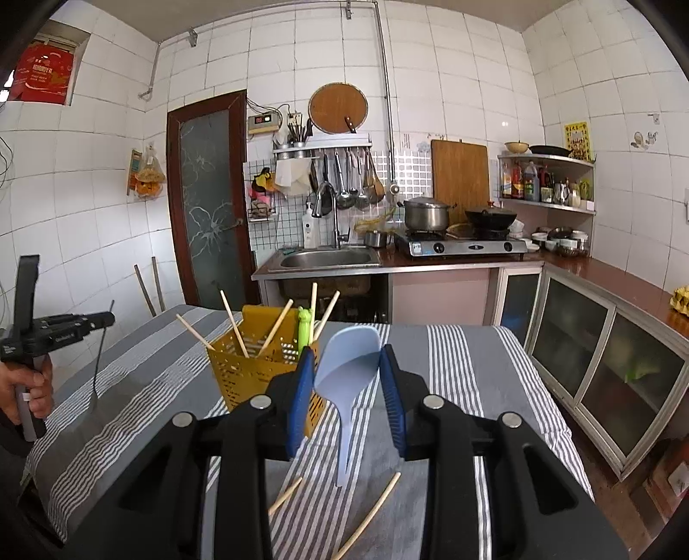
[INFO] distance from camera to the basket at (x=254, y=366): 31 cm
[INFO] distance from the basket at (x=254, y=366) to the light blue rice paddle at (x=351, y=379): 23 cm
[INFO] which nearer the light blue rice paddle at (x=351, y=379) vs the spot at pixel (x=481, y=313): The light blue rice paddle at (x=351, y=379)
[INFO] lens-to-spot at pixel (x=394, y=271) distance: 114 cm
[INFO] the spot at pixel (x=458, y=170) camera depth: 153 cm
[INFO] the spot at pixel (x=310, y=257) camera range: 143 cm
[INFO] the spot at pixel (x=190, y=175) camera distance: 152 cm
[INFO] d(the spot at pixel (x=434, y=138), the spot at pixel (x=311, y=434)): 175 cm
